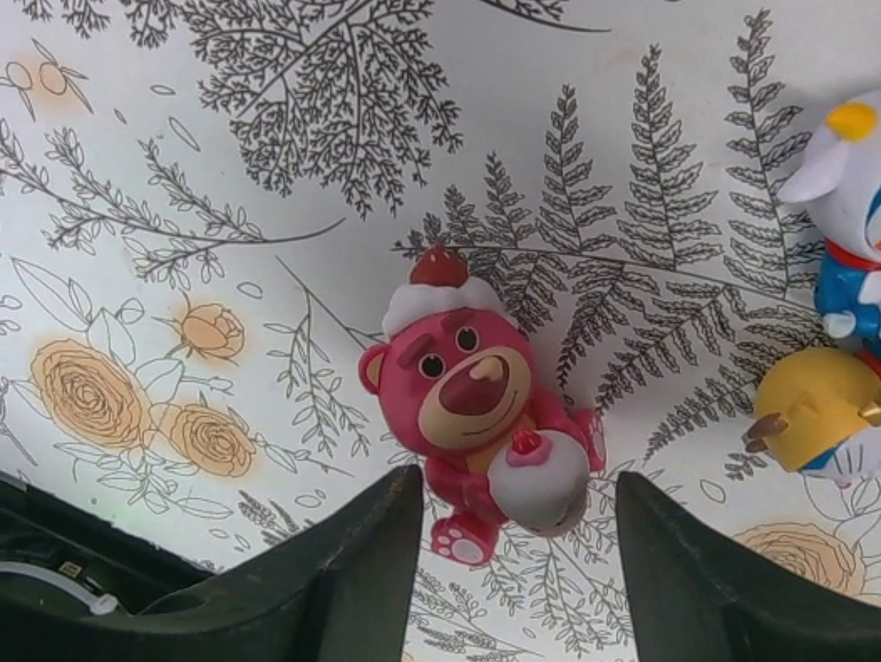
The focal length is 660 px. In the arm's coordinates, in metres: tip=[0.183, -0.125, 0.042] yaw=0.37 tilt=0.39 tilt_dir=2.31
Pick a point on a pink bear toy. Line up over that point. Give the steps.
Pink bear toy: at (453, 376)
Spot straight below the gripper: (516, 485)
Offset right in the picture ≈ -0.013 m
Offset up in the picture ≈ 0.027 m
Picture right, in the arm's axes = (cos(yaw), sin(yaw)) = (cos(0.37), sin(0.37)) = (0.932, 0.362)
Picture up, in the arm's axes = (-sin(yaw), cos(yaw)) = (-0.362, 0.932)
Move = offset right * picture right + offset up * picture up = -0.013 * (0.932, 0.362) + 0.027 * (-0.362, 0.932) = (-0.022, 0.020) m
New position = tip + move = (0.183, -0.125) + (-0.022, 0.020) = (0.161, -0.105) m
Length of the move = sqrt((-0.022)^2 + 0.020^2) = 0.030 m
Lined up before the move (within 0.02 m)? 0.030 >= 0.02, so no
